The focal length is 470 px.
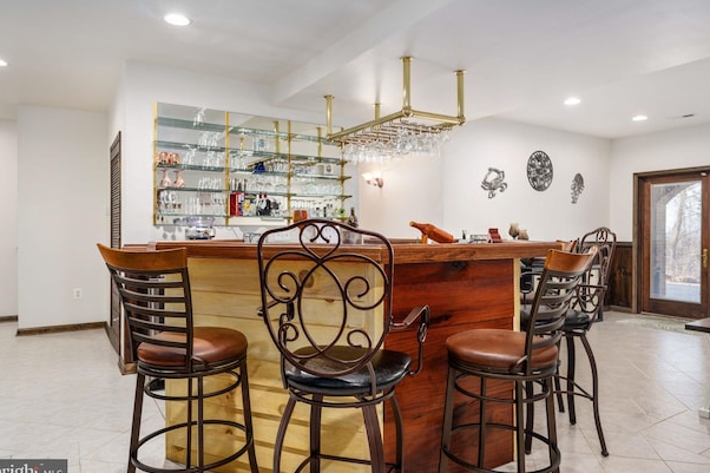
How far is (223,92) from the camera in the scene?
14.5 feet

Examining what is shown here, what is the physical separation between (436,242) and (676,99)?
432 centimetres

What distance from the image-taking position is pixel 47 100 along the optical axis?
209 inches

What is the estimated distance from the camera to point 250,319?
214 centimetres

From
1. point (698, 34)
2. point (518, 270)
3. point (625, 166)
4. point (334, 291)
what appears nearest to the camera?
point (334, 291)

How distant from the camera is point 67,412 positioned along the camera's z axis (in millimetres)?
3093

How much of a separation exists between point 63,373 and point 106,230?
2.28m

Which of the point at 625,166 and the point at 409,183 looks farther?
the point at 625,166

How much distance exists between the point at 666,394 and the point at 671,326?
3116 millimetres

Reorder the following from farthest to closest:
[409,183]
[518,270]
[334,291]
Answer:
[409,183] > [518,270] > [334,291]

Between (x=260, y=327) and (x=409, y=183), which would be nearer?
(x=260, y=327)

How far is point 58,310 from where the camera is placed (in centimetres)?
568

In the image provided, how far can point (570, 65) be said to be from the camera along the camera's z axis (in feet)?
11.3

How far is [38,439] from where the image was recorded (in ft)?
8.84

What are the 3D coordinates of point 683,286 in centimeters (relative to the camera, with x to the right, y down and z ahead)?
(464, 70, 651)

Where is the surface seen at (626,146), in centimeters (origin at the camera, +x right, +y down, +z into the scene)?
(423, -139, 717)

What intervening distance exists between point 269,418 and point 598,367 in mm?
3219

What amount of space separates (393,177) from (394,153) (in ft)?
7.27

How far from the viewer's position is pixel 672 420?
114 inches

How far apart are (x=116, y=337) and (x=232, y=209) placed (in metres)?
1.73

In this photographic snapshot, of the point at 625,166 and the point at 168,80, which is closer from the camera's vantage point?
the point at 168,80

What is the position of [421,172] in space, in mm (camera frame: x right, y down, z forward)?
(844, -804, 5876)

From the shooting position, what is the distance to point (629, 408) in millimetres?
3106
